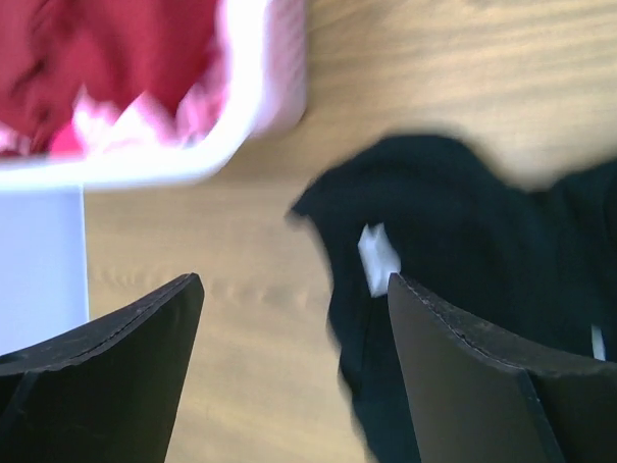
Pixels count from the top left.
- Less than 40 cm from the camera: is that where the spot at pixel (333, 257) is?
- yes
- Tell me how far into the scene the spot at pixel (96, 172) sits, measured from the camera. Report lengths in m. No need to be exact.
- Estimated at 0.20 m.
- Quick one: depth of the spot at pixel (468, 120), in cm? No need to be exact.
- 21 cm, roughly.
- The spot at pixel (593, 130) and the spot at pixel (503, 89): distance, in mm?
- Best guess: 46 mm.
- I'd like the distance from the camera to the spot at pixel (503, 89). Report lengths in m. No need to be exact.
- Its depth is about 0.20 m.
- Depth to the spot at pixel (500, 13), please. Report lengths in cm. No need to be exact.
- 20 cm or so.
